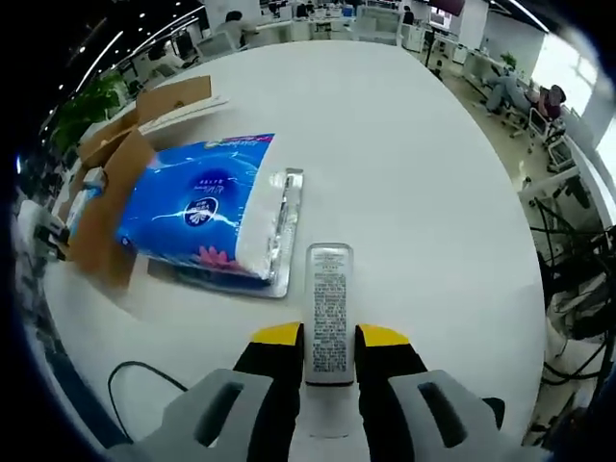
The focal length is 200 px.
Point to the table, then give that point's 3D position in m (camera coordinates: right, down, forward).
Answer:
(414, 173), at (0.094, -0.061, 0.184)

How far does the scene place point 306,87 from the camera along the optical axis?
0.281m

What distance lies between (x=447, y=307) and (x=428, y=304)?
0.057 ft

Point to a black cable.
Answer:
[134, 363]

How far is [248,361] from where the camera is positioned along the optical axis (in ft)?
0.218

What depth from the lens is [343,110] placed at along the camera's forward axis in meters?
0.238

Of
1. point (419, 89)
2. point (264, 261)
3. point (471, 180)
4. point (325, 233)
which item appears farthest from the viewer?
point (419, 89)

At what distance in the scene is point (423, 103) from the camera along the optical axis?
255 mm

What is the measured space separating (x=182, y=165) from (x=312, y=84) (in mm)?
288

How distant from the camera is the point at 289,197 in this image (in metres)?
0.167

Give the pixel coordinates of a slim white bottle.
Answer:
(329, 303)

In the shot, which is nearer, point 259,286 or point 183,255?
point 183,255

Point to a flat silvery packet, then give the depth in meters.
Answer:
(286, 226), 0.155 meters

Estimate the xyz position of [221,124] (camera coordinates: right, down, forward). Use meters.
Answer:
(-0.148, -0.164, 0.245)

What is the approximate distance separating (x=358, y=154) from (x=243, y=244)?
154 mm

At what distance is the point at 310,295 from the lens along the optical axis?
0.110 meters

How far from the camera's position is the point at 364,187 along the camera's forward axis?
6.98 inches

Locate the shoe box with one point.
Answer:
(101, 212)

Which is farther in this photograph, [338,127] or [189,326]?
[338,127]

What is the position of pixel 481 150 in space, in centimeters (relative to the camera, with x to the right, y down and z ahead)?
(23.2, -12.1, 20.6)

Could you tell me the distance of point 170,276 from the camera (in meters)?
0.147

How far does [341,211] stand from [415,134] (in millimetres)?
154
